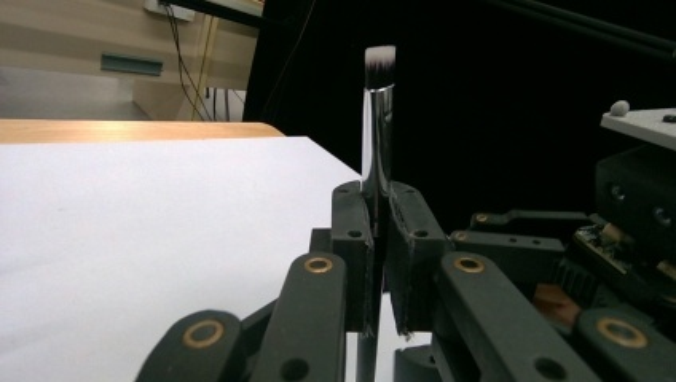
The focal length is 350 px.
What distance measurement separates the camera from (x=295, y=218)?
15.00 inches

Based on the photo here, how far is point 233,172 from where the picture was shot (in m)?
0.417

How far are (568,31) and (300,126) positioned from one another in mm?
1003

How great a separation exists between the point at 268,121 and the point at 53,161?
1.226 meters

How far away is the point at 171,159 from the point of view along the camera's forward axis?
0.390 metres

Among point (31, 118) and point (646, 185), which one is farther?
point (31, 118)

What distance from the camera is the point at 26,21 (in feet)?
3.418

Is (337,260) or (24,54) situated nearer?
(337,260)

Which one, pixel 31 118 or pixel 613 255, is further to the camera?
pixel 31 118

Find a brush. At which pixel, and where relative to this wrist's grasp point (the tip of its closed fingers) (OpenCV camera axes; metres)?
[378,136], offset (0.000, -0.021, -0.023)

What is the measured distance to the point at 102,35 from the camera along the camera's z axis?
3.915 feet

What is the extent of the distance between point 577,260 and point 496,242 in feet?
0.119

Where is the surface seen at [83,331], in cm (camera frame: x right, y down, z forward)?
(-14.8, 8.3, 19.9)

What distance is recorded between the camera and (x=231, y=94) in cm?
198.3

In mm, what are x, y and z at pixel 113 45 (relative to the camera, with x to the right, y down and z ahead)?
(-806, -524, 1236)

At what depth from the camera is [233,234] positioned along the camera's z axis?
32.0 cm

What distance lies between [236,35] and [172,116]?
0.507m

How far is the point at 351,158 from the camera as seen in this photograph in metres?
1.349
